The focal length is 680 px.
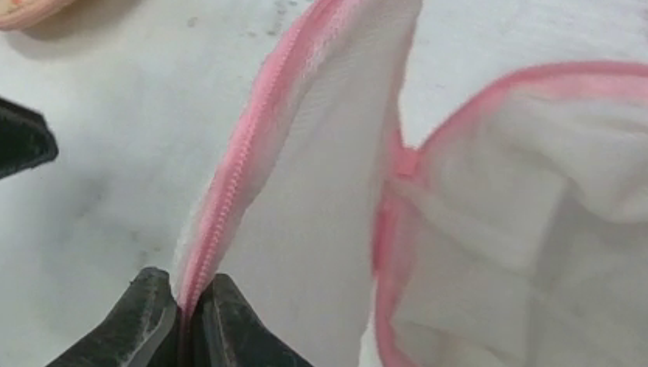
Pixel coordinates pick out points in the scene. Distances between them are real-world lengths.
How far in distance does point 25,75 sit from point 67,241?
0.15 meters

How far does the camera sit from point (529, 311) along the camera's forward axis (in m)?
0.27

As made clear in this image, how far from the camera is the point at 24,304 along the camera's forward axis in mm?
388

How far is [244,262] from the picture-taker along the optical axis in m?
0.15

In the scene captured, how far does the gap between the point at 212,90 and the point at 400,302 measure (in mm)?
161

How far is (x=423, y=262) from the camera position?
287 mm

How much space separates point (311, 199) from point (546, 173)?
0.427 feet

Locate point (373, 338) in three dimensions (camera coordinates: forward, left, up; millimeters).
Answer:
(286, -19, -64)

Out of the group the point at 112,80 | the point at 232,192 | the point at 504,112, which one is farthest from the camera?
the point at 112,80

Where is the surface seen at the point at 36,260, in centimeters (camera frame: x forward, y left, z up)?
(39.4, 17.8, -4.8)

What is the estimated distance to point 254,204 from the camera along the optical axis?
0.506 feet

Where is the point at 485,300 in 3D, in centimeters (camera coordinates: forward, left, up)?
(27.3, -6.0, -4.5)

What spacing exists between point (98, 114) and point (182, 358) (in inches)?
12.97

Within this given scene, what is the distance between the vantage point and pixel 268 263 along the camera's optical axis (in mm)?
161

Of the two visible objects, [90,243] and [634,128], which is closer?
[634,128]

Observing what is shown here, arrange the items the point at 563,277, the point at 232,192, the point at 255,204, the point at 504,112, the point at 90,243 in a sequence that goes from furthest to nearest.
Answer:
the point at 90,243
the point at 504,112
the point at 563,277
the point at 255,204
the point at 232,192

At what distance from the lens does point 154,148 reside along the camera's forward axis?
1.239 ft

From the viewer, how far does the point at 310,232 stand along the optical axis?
7.17 inches

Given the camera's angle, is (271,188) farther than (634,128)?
No

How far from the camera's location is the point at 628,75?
0.904 feet

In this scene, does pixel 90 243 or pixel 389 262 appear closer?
pixel 389 262

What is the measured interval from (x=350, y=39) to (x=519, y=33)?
15.4cm

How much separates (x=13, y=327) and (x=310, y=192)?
29.2 cm
